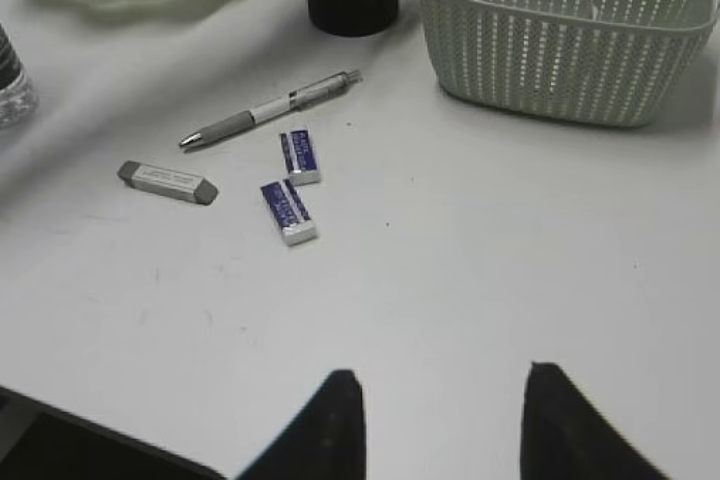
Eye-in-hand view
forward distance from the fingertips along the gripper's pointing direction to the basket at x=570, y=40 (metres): 0.375
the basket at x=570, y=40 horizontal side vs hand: right
